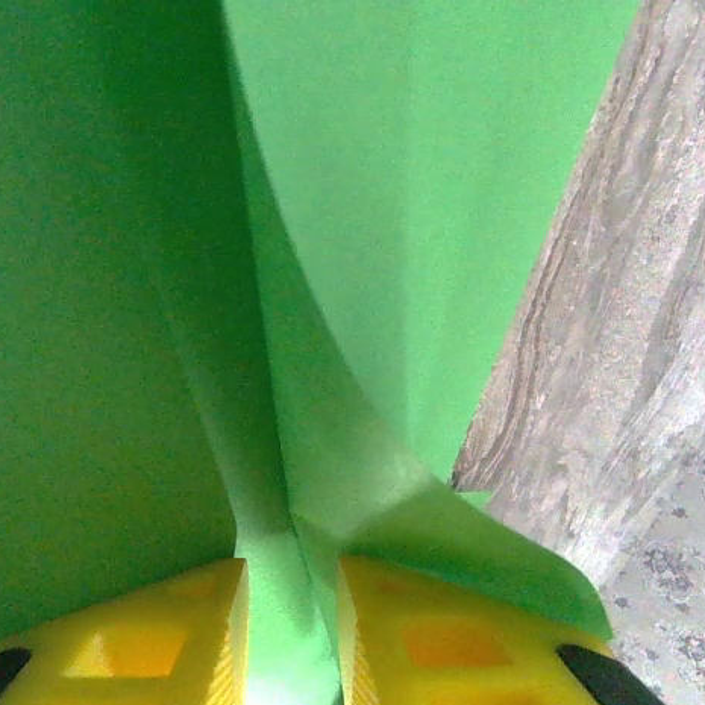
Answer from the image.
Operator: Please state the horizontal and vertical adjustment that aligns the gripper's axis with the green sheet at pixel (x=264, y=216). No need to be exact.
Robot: In the plane at right angles to the fingers, the tool must move to align with the green sheet at pixel (x=264, y=216) by 0 centimeters to the left and 6 centimeters up.
